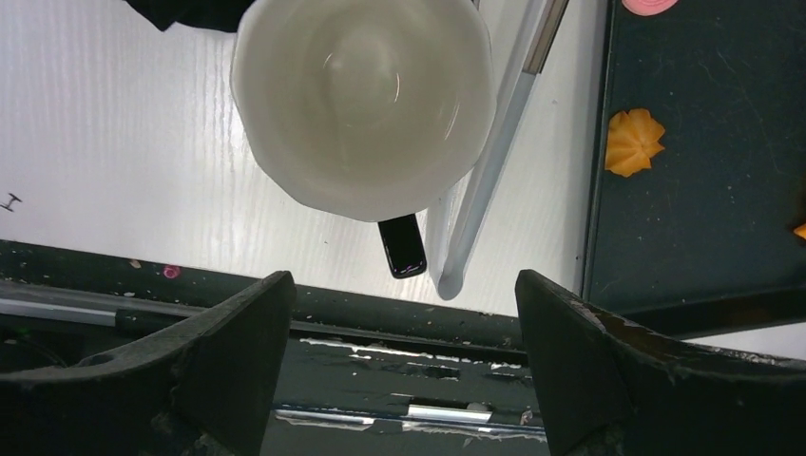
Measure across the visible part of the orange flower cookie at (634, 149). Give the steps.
True size ≈ 4.1 cm
Edges: (632, 174), (639, 108)
Size in pixels = √((639 − 632)² + (174 − 108)²) = 66 px
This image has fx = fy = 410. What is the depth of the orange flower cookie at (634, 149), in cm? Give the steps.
Depth = focal length × true size / size in pixels = 410 × 4.1 / 66 = 25.5 cm
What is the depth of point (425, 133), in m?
0.15
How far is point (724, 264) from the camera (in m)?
0.32
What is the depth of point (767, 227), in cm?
30.8
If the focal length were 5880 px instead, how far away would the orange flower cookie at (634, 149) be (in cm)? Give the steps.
Depth = focal length × true size / size in pixels = 5880 × 4.1 / 66 = 365.3 cm
